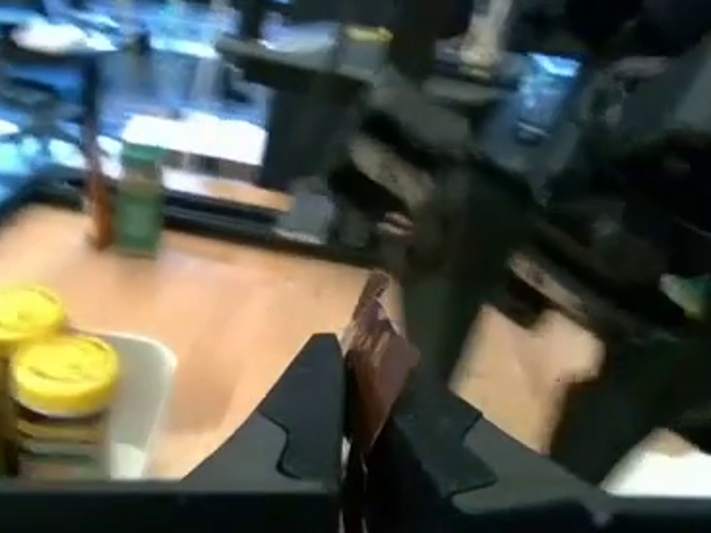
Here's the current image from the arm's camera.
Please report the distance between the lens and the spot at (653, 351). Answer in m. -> 0.202 m.
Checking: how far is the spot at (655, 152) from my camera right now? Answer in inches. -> Around 7.1 in.
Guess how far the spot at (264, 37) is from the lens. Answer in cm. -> Roughly 105.8 cm from the viewpoint.
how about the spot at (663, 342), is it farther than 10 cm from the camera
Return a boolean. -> true
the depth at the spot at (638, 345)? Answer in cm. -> Its depth is about 21.2 cm.
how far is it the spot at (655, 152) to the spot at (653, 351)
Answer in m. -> My estimate is 0.061 m.
